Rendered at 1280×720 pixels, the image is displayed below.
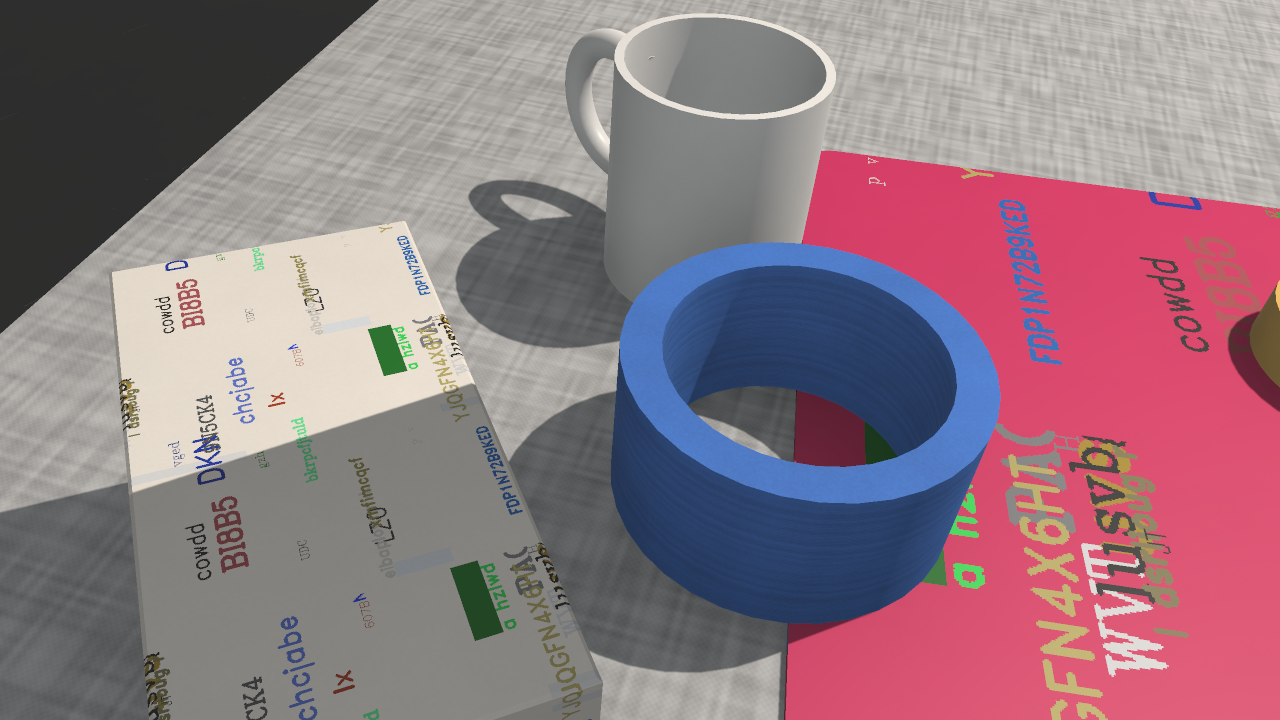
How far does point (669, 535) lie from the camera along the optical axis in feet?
0.873

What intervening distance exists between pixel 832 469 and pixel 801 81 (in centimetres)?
15.9

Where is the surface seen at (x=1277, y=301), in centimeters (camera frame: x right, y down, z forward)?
(21.3, -2.0, 35.1)

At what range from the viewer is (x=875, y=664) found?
0.858ft

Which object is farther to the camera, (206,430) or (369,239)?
(369,239)

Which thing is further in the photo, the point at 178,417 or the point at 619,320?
the point at 619,320

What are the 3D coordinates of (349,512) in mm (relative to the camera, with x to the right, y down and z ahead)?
(-54, 28, 197)

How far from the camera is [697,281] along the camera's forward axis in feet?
0.956

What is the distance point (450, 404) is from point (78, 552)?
126mm

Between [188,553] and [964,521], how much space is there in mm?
204

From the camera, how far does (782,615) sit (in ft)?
0.874

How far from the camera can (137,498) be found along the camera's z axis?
0.642ft

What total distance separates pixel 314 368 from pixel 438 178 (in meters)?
0.200

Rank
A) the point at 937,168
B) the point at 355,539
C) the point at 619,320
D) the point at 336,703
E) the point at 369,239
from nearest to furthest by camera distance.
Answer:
the point at 336,703, the point at 355,539, the point at 369,239, the point at 619,320, the point at 937,168

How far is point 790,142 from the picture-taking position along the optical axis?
315 millimetres

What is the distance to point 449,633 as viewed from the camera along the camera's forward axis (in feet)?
0.588

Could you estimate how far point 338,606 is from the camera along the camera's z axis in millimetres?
182
